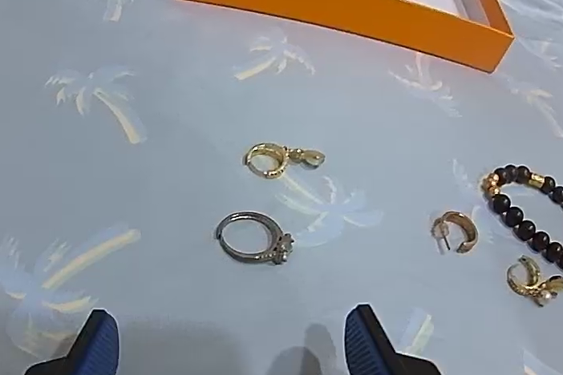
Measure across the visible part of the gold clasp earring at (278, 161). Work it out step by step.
Real size: about 2.9 cm
Opposite edges: (243, 156), (316, 168)
Size in pixels = sqrt((316 - 243)^2 + (168 - 156)^2) = 74 px
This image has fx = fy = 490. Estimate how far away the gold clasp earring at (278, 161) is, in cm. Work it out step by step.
Depth = focal length * real size / size in pixels = 490 * 2.9 / 74 = 19.2 cm
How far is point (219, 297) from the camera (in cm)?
14.6
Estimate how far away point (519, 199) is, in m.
0.199
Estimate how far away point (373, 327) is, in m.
0.107
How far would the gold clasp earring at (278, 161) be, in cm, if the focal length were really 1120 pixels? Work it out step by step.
Depth = focal length * real size / size in pixels = 1120 * 2.9 / 74 = 43.9 cm
